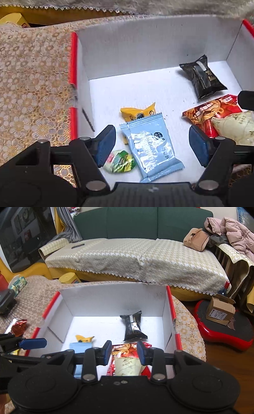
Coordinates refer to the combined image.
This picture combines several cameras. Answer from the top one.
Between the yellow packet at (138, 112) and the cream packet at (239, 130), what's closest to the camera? The cream packet
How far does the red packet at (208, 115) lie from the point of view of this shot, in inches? About 9.9in
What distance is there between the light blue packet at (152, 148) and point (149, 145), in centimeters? About 0.5cm
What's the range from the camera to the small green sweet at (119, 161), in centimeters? About 24.7cm
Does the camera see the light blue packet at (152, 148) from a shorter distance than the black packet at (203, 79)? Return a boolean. True
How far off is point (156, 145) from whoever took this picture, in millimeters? About 242mm
